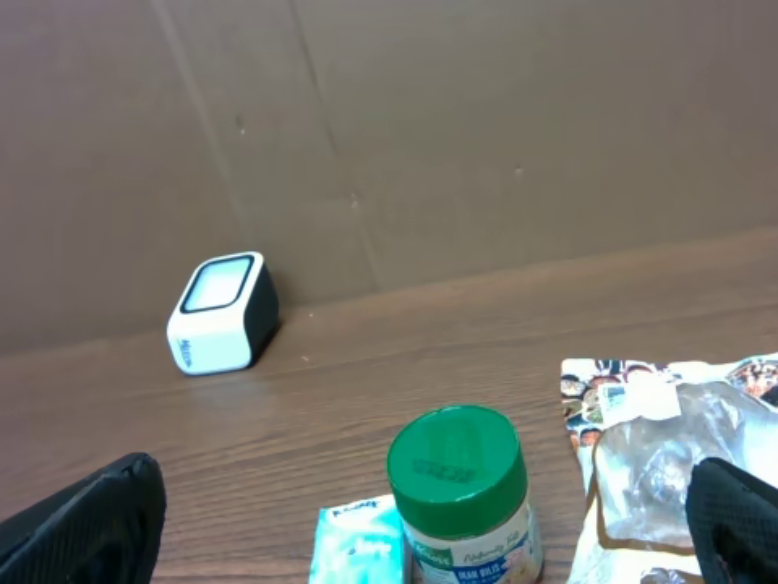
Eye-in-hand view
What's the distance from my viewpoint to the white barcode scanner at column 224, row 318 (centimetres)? 53.1 centimetres
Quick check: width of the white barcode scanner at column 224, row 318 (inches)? 4.5 inches
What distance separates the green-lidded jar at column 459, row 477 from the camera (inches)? 9.2 inches
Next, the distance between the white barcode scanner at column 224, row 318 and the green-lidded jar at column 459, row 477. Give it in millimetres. 378 millimetres
